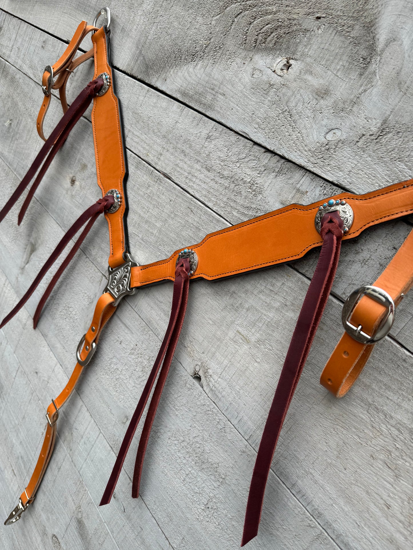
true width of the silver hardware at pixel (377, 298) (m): 0.046
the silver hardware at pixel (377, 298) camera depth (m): 0.444
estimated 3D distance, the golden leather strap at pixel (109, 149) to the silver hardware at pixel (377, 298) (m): 0.433
